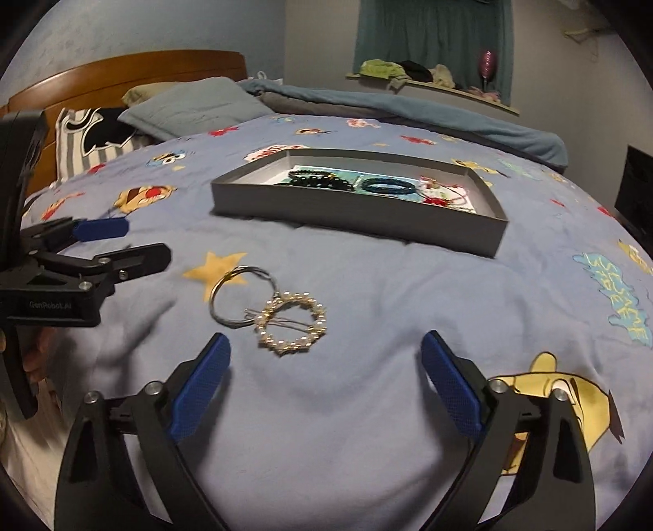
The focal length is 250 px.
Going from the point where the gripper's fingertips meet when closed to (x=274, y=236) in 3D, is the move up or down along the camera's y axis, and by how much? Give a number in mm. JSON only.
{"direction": "up", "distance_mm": 63}

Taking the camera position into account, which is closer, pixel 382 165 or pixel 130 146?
pixel 382 165

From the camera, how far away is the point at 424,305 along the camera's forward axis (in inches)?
5.47

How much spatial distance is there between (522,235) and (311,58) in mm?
2550

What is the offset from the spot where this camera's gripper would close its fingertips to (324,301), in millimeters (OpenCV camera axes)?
(0, -17, 19)

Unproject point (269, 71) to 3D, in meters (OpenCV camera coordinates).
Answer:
(-0.485, -1.793, 1.740)

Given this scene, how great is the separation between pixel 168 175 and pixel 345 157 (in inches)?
13.05

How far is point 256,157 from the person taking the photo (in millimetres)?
450

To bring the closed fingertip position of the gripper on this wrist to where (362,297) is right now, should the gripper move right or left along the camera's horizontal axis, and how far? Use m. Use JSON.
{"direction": "right", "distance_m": 0.022}

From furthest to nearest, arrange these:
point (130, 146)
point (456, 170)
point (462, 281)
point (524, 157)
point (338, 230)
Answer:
point (524, 157)
point (130, 146)
point (456, 170)
point (338, 230)
point (462, 281)

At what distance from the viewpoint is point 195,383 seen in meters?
0.073

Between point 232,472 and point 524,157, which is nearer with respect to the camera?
point 232,472

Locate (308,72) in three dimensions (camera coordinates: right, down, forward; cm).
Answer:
(-13.9, -190.1, 189.8)

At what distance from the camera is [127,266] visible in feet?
0.344

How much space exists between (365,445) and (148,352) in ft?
0.437

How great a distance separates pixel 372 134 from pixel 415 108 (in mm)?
501

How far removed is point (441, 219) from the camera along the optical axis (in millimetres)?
180

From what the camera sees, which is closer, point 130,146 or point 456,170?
point 456,170

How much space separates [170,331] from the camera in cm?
13.6

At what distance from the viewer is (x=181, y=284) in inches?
6.53

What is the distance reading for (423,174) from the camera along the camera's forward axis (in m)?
0.330

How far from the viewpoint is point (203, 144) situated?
56.6 centimetres

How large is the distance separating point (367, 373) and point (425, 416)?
36 millimetres

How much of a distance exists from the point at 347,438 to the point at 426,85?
246.3 centimetres

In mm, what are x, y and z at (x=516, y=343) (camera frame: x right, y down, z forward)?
(115, 45, 111)

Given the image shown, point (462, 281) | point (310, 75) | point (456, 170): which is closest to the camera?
point (462, 281)

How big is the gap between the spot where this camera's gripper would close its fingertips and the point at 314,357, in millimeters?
13
